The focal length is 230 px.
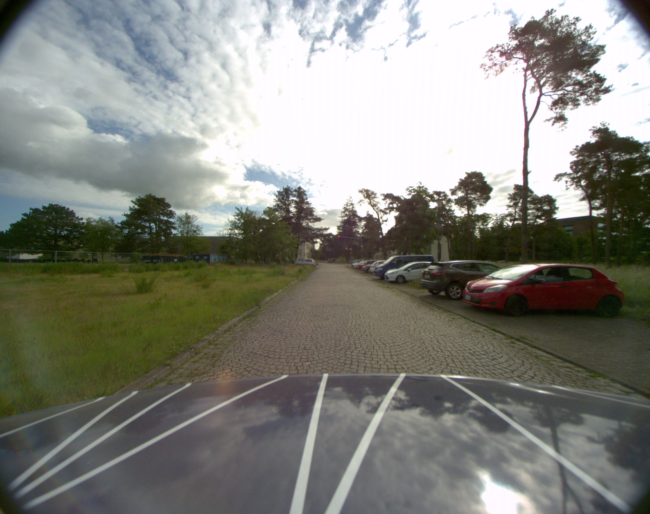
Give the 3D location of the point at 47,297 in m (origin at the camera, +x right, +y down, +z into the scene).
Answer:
(-10.99, 1.50, 8.99)

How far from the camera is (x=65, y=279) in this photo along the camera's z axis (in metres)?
14.1

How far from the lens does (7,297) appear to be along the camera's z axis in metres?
8.81

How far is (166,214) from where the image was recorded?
64.6 m

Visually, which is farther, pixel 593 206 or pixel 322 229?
pixel 322 229

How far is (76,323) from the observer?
5.51m

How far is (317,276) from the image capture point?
69.9ft

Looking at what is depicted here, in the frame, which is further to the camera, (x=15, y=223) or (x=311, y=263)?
(x=15, y=223)

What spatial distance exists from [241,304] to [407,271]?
11641mm

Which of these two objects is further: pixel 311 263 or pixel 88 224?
pixel 88 224

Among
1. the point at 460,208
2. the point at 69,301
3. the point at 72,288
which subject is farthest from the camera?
the point at 460,208

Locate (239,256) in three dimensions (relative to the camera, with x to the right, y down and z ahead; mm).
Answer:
(-15259, -489, 40284)

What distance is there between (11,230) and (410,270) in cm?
10276

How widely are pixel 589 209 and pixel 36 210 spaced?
124373mm

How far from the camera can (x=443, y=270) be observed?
9309mm

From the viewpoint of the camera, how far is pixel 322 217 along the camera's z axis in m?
63.8

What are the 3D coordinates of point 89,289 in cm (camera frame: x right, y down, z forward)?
(-1141, 144, 1099)

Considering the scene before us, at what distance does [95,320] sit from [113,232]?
78.7m

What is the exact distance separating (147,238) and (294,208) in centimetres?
3673

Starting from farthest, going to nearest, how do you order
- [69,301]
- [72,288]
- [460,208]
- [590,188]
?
1. [460,208]
2. [590,188]
3. [72,288]
4. [69,301]

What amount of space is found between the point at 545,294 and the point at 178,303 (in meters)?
11.5

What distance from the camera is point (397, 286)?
14.7 meters

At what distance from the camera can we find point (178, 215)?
208ft
